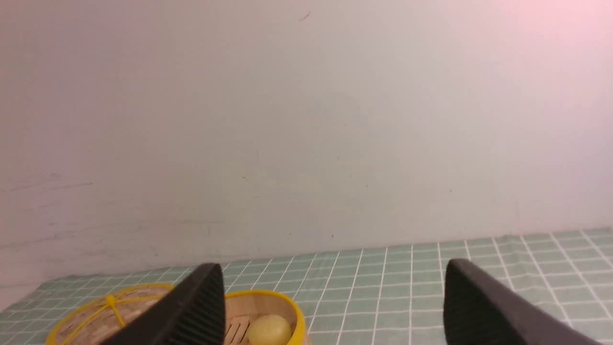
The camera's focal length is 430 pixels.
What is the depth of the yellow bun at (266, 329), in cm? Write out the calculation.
Actual size ~ 5.5 cm
Endpoints: (248, 329), (290, 329)
Size in pixels = 290 - 248 = 42 px
Depth = focal length * actual size / size in pixels = 430 * 5.5 / 42 = 56.3 cm
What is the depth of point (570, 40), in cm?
66.5
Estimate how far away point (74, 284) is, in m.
1.033
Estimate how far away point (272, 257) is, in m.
0.926
